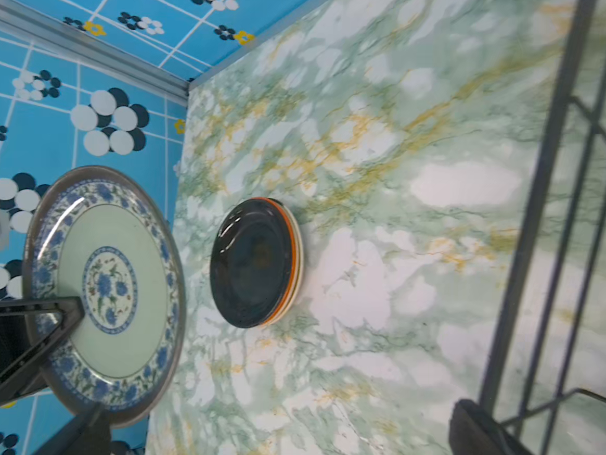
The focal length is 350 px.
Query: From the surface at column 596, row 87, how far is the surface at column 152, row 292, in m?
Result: about 0.31 m
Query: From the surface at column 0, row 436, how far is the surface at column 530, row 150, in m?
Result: about 0.75 m
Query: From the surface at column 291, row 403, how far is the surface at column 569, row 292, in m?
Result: about 0.27 m
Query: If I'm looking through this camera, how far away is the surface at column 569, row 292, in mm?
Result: about 244 mm
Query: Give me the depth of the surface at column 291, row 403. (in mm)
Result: about 385 mm
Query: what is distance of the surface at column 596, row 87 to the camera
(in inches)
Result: about 10 in
